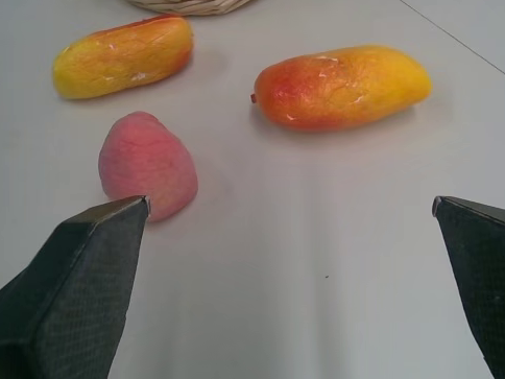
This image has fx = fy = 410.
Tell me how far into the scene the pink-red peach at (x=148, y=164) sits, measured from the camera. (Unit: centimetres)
23.6 cm
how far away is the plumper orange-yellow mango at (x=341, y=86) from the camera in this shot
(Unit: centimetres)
25.3 cm
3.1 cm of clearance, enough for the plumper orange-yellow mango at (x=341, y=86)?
No
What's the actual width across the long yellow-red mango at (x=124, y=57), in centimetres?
4.4 cm
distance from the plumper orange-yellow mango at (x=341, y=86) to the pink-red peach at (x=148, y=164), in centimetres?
12.5 cm
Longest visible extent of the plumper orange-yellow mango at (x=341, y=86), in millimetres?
112 mm
